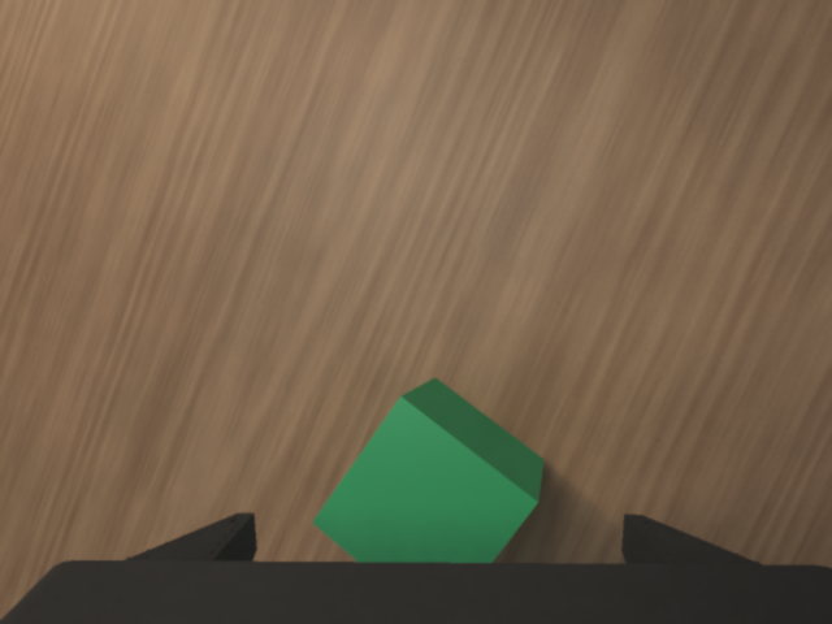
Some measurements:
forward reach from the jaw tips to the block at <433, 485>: 1.0 cm
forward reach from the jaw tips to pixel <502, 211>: 6.7 cm
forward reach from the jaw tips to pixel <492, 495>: 0.7 cm
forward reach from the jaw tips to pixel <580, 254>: 5.9 cm
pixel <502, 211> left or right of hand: Right
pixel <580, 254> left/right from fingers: Right by 4.6 cm
